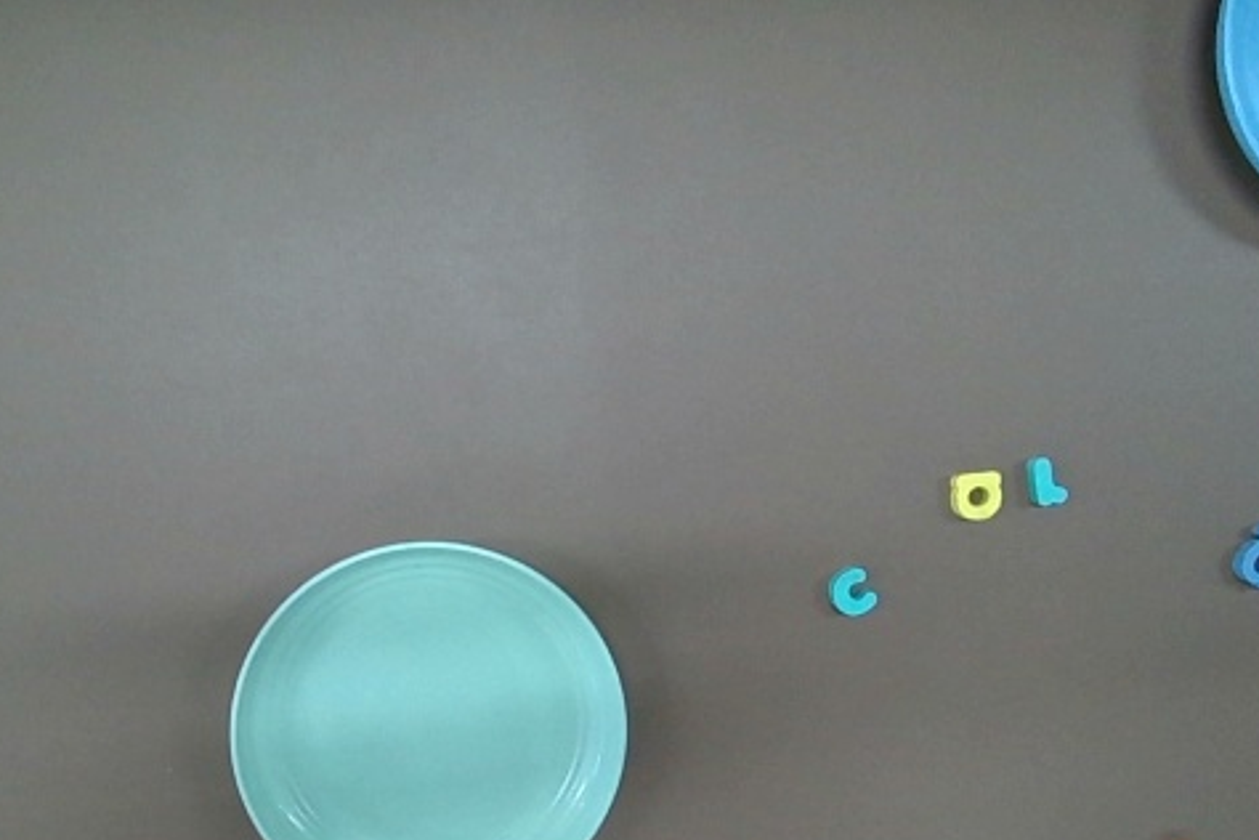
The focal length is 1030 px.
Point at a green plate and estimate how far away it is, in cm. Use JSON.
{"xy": [428, 708], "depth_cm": 53.6}
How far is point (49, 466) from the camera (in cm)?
51.0
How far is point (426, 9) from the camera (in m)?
0.491
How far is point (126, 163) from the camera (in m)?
0.492
